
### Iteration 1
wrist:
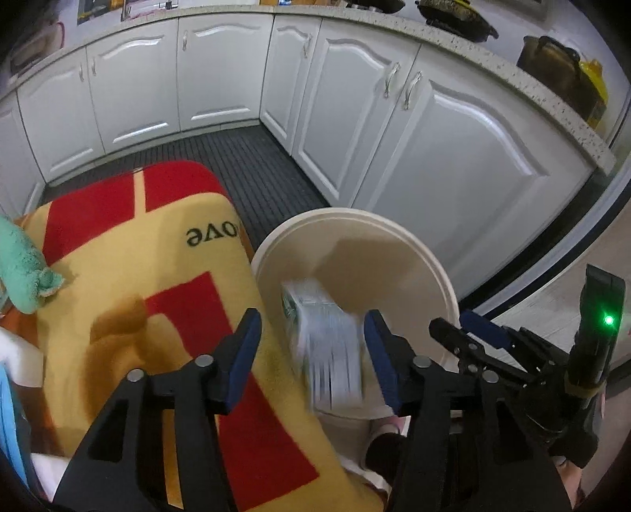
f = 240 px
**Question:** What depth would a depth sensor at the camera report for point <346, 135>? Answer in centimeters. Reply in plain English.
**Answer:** It's roughly 70.2 centimeters from the lens.

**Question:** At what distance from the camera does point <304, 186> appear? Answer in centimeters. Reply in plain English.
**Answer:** Estimated at 101.6 centimeters.

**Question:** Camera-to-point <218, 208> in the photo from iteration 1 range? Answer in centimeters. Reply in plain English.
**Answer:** It's roughly 20.4 centimeters from the lens.


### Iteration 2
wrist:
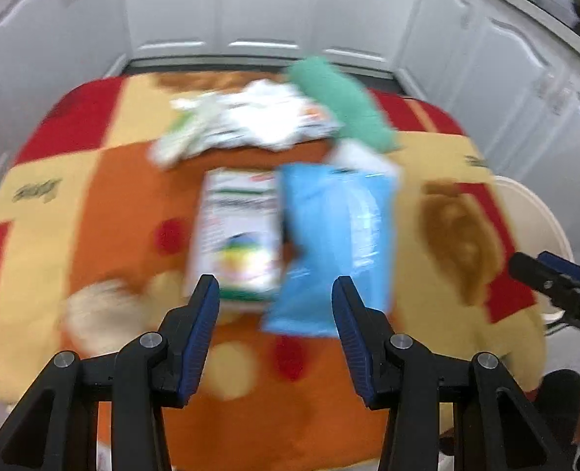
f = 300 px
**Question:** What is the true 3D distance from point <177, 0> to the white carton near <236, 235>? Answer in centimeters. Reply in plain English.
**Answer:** 135.2 centimeters

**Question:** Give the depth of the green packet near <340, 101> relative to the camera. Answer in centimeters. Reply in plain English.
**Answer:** Looks like 26.1 centimeters.

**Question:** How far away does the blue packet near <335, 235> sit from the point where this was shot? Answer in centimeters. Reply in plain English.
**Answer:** About 20.0 centimeters from the camera.

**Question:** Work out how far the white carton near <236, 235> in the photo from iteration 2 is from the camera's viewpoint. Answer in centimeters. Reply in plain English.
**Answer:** Its depth is about 19.6 centimeters.

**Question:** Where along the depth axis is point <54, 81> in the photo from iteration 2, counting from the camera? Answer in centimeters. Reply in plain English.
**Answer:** Roughly 60.8 centimeters.

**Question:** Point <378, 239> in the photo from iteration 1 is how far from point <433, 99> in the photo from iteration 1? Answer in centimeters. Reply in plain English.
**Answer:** Around 36.7 centimeters, point to point.

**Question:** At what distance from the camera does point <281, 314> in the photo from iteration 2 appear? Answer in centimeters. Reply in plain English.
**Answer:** I'd say 19.2 centimeters.

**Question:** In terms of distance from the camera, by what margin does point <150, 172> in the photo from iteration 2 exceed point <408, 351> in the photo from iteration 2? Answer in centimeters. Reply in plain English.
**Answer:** Close to 17.4 centimeters.

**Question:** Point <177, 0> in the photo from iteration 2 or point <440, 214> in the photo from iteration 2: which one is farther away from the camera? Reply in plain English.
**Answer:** Point <177, 0> in the photo from iteration 2 sits farther back.

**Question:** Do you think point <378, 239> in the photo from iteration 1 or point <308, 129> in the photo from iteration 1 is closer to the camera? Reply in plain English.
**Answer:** Point <378, 239> in the photo from iteration 1 is nearer.

